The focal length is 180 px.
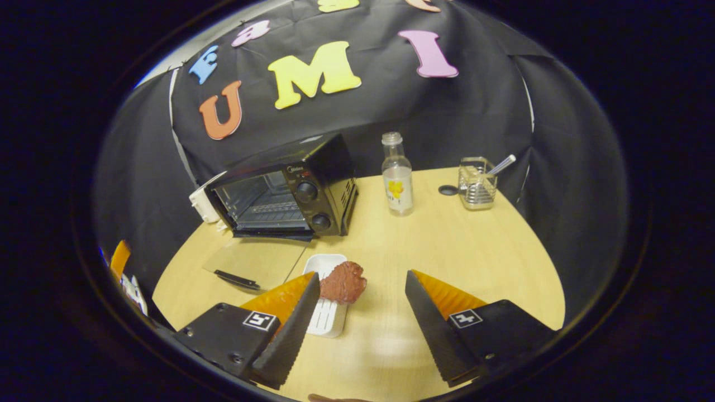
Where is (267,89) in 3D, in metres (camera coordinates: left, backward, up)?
(0.373, -0.510, 0.534)

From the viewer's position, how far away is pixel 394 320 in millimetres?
182

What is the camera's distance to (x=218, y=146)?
2.164 ft

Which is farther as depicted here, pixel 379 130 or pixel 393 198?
pixel 379 130

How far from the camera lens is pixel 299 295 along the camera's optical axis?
10.3 centimetres

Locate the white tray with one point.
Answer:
(327,318)

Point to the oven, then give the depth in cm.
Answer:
[285, 192], 53.5 cm

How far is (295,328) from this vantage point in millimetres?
72

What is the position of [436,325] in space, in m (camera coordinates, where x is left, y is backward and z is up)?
(-0.042, -0.069, -0.075)

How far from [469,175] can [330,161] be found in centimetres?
27.5

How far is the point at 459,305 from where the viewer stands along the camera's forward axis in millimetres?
79

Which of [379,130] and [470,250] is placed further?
[379,130]

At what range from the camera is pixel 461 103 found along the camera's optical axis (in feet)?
1.52

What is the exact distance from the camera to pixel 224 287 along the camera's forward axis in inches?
10.68

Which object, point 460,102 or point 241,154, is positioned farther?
point 241,154

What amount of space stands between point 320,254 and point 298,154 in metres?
0.20

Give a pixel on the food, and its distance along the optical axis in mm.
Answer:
(342, 282), 167 mm

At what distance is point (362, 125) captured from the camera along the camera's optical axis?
0.58 m

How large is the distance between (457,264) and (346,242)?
0.691ft

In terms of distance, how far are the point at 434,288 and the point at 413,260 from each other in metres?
0.17
